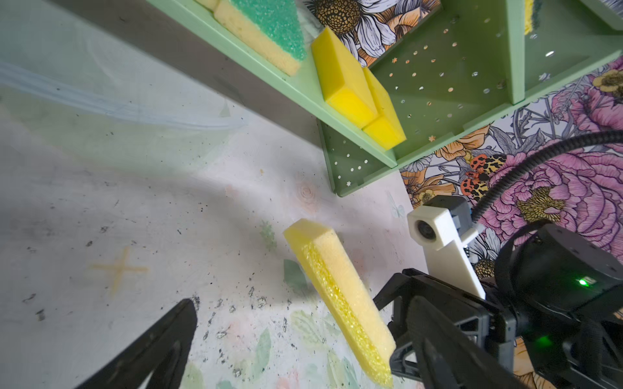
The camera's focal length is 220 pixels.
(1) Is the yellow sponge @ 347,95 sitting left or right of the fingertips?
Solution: Right.
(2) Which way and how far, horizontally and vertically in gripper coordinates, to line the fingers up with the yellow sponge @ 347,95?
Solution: Right by 0.046 metres, up by 0.067 metres.
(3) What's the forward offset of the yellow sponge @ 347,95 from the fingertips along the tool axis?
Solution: About 0.170 metres.
